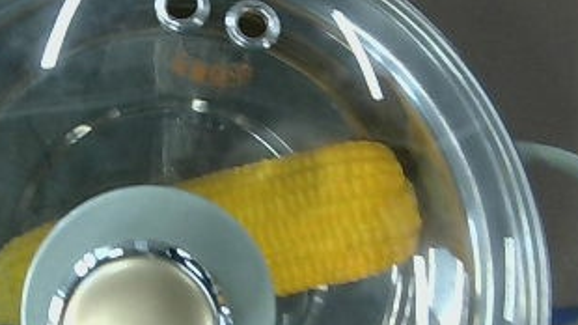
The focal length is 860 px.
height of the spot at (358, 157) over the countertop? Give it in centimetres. 8.8
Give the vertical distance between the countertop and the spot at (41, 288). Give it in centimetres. 17.1
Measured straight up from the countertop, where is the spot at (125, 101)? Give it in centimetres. 5.2
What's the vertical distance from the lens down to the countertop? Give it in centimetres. 39.9
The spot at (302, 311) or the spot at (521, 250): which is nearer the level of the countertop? spot at (302, 311)
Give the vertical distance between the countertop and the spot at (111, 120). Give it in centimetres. 4.9
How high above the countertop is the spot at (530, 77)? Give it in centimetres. 0.0
